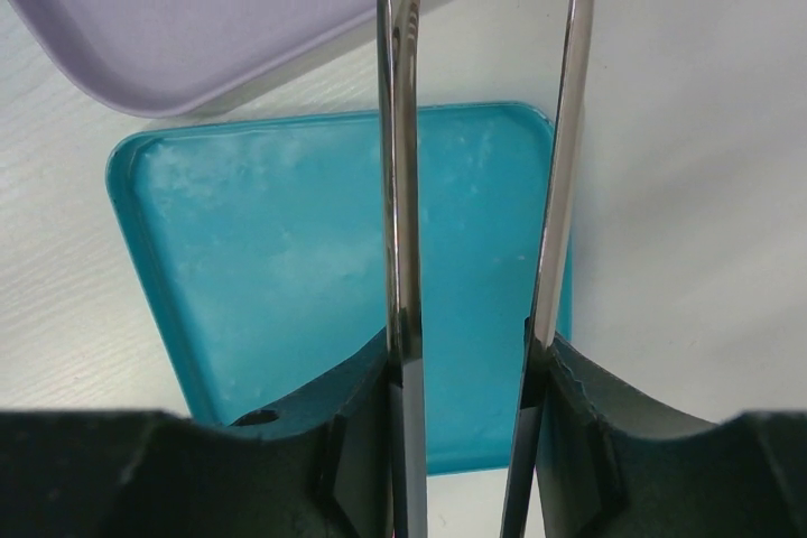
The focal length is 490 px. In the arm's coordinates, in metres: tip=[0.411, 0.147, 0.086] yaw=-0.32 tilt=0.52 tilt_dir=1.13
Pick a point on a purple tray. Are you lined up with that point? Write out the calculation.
Purple tray: pixel (156, 55)
Spot straight below the gripper: (458, 248)
Offset right in the image ≈ -0.114 m
Offset up in the image ≈ 0.080 m
Image right, in the arm's axes = (cos(yaw), sin(yaw)) = (cos(-0.32), sin(-0.32)) = (0.949, -0.315)
Image up, in the arm's axes = (-sin(yaw), cos(yaw)) = (0.315, 0.949)
Move = offset right * image right + offset up * image up = -0.114 * (0.949, -0.315) + 0.080 * (0.315, 0.949) = (-0.083, 0.112) m
New position = tip + move = (0.411, 0.147) + (-0.083, 0.112) = (0.328, 0.259) m
Length of the move = sqrt((-0.083)^2 + 0.112^2) = 0.139 m
Lined up (within 0.02 m)? 0.139 >= 0.02, so no
